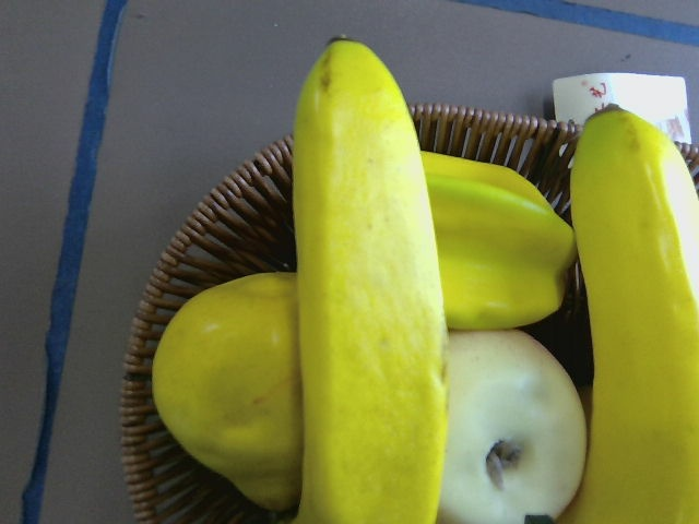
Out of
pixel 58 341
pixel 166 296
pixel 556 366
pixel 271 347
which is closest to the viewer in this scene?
pixel 271 347

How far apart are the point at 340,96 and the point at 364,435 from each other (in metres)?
0.086

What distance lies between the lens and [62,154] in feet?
0.744

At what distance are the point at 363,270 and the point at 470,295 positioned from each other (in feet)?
0.184

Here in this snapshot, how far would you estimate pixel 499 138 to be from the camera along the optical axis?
0.202 metres

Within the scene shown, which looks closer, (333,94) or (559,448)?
(333,94)

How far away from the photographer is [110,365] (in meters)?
0.226

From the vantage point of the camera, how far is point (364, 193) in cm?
12.7

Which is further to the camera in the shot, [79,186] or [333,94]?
[79,186]

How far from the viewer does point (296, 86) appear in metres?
0.235

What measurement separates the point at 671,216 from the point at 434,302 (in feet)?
0.269

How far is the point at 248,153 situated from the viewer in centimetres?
23.3

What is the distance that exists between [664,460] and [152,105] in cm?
23.6

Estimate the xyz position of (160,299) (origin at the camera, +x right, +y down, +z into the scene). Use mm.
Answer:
(-71, 15, 188)

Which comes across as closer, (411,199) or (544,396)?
(411,199)

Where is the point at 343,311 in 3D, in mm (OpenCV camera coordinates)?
(-2, 13, 125)

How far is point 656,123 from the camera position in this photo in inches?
9.50

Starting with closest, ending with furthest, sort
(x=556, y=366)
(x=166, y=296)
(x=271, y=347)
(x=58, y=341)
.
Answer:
(x=271, y=347) → (x=556, y=366) → (x=166, y=296) → (x=58, y=341)

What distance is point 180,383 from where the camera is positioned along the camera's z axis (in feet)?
0.503

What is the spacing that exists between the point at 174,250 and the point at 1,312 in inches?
3.93

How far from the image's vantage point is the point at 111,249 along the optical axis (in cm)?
22.7

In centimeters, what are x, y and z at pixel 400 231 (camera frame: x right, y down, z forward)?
(1.3, -0.7, 12.8)

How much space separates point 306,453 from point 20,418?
165 millimetres
